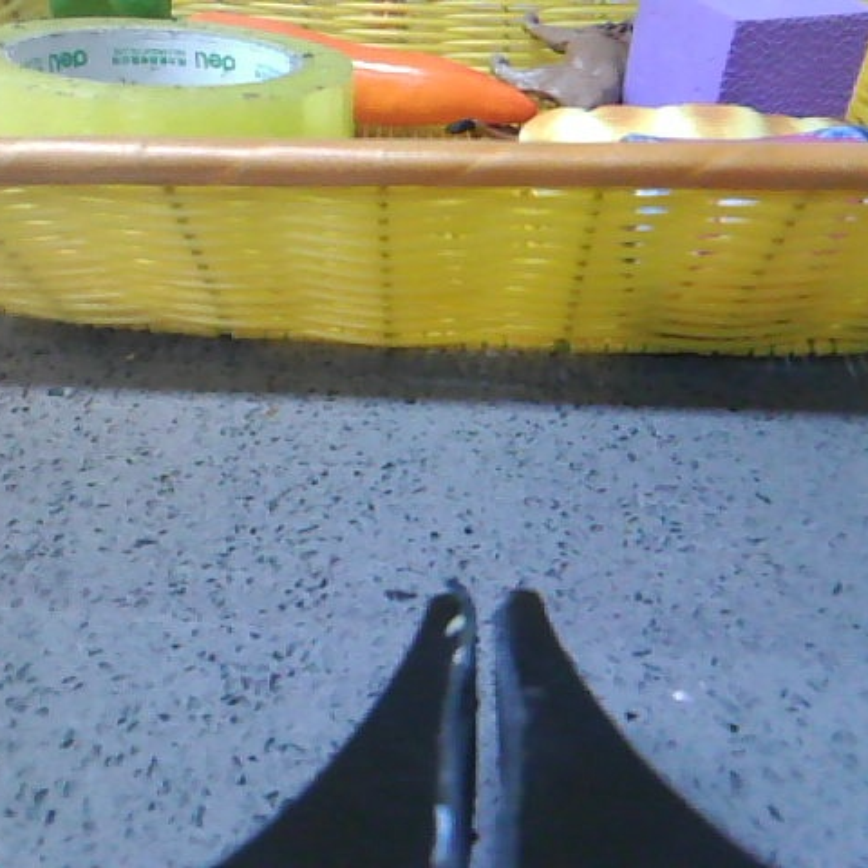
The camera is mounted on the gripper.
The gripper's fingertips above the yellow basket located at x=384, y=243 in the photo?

no

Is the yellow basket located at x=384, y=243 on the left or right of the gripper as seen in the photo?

left

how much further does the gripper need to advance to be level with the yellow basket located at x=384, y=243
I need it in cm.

10.3

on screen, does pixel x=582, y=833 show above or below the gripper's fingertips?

below

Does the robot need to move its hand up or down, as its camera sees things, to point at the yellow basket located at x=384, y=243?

up

